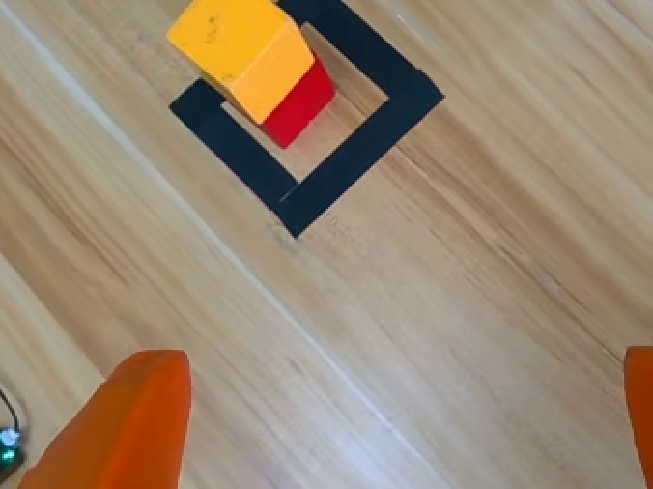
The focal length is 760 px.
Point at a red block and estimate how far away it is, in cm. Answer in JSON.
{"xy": [312, 93], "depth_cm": 36.3}
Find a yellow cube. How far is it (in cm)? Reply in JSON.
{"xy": [234, 31], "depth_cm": 31.0}
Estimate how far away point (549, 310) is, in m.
0.355
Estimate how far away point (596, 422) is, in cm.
34.6
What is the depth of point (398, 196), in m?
0.373
